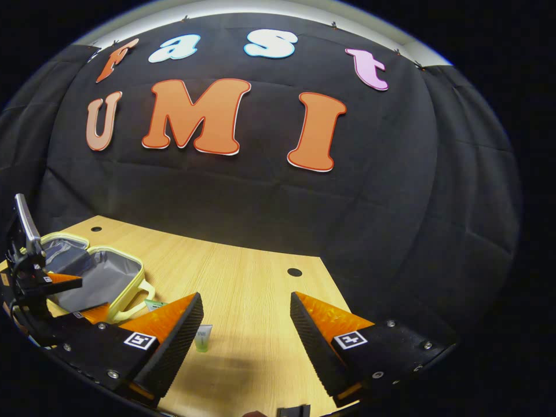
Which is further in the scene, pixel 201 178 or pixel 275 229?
pixel 275 229

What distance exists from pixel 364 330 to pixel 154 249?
63.0cm

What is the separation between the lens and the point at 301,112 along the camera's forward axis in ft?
1.69

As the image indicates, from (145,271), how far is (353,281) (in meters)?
0.85

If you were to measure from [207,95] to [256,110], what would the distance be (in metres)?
0.16

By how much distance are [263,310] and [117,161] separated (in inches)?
29.23

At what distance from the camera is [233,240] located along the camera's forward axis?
2.180 feet

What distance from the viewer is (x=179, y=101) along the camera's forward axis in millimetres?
450

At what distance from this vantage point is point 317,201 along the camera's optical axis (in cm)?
63.3

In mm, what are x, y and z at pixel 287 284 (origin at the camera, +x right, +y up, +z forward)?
(37, -256, 540)

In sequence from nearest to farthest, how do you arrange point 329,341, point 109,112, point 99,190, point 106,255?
point 329,341
point 106,255
point 109,112
point 99,190

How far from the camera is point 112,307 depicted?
0.19m

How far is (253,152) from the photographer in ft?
1.80

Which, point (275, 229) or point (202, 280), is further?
point (275, 229)

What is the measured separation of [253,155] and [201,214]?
0.28 m

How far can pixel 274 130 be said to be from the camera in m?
0.53

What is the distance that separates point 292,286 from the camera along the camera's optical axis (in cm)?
53.1

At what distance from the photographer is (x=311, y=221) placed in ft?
2.17

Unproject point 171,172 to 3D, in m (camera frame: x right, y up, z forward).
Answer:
(-0.336, 0.143, 0.542)

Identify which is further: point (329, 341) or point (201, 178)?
point (201, 178)

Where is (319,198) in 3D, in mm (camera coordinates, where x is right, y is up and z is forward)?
(141, 38, 630)

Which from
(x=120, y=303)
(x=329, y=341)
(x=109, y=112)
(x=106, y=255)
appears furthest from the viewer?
(x=109, y=112)

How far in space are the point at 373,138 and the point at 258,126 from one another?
393mm
